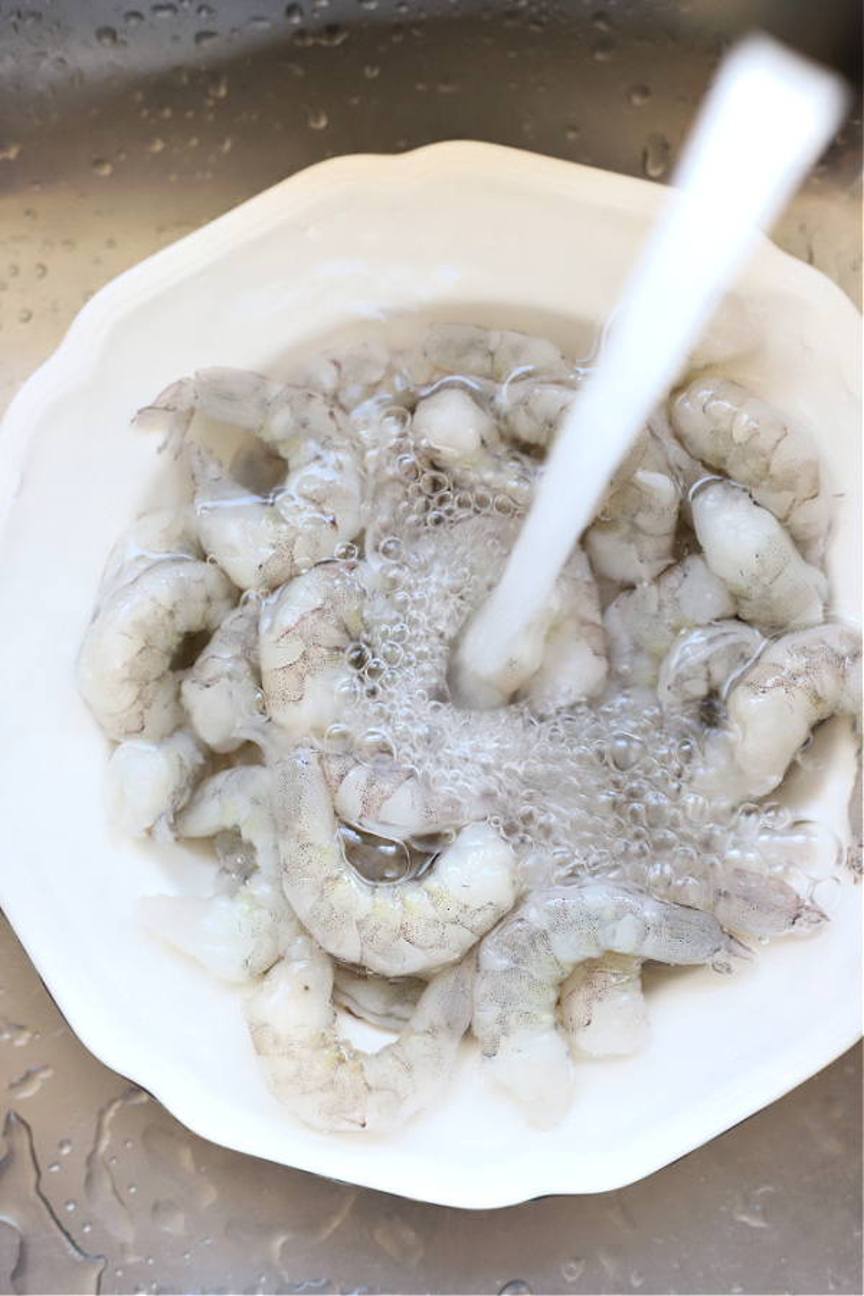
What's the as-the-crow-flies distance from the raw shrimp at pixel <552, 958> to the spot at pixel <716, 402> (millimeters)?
It's about 150 millimeters.

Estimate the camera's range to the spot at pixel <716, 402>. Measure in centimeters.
Looks like 36.9 centimeters.

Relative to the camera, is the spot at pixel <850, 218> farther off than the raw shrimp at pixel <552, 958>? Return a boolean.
True

